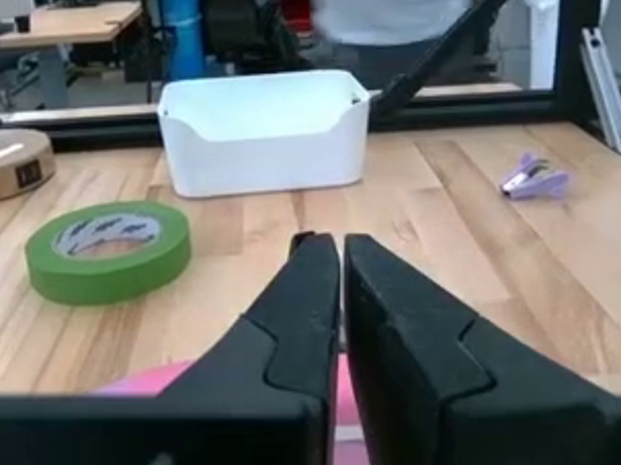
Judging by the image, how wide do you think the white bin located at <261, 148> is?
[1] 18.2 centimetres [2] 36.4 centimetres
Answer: 1
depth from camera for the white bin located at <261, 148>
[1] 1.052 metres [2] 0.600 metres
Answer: 2
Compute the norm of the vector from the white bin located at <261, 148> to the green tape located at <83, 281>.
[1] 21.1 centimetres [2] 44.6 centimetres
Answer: 1
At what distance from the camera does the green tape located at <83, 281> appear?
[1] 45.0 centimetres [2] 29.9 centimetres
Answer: 1
